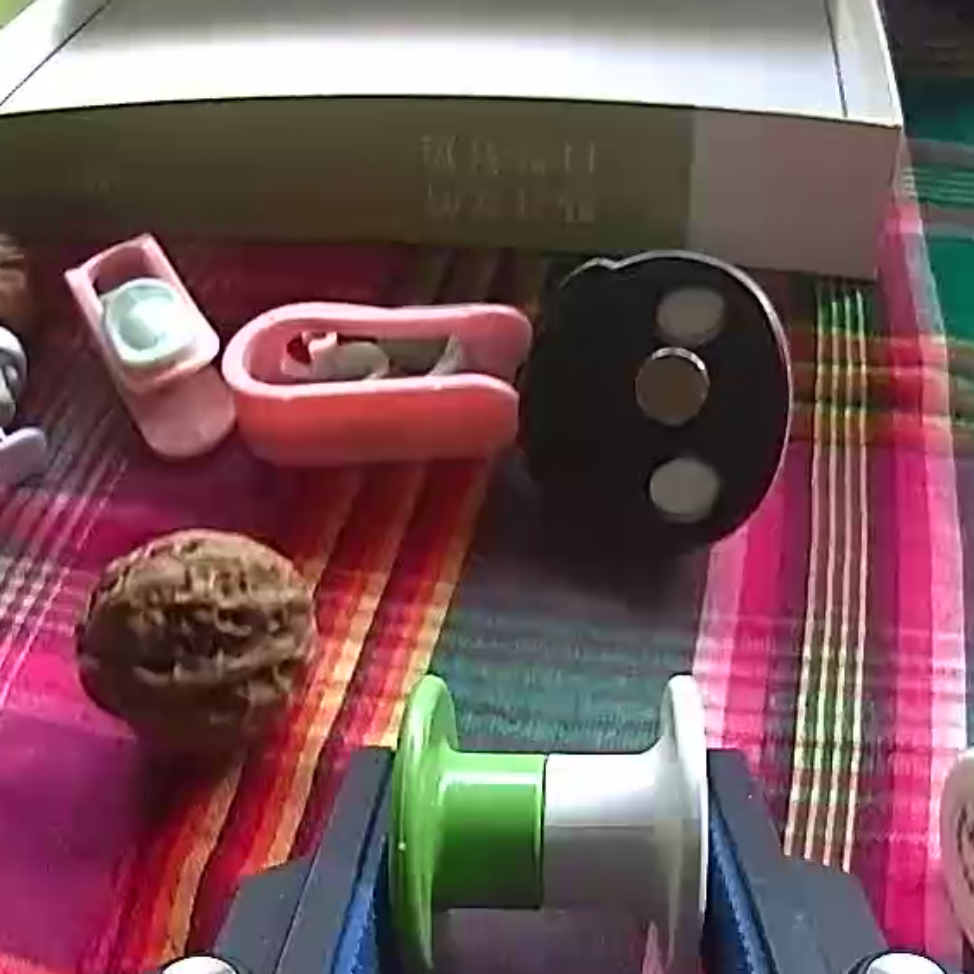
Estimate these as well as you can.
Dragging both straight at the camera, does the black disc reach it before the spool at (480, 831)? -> No
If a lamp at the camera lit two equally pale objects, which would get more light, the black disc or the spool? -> The spool
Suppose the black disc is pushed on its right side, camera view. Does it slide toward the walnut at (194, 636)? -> Yes
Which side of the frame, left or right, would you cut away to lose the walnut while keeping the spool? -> Left
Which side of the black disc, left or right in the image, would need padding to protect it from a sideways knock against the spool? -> Left
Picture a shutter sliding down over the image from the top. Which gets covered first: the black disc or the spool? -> The black disc
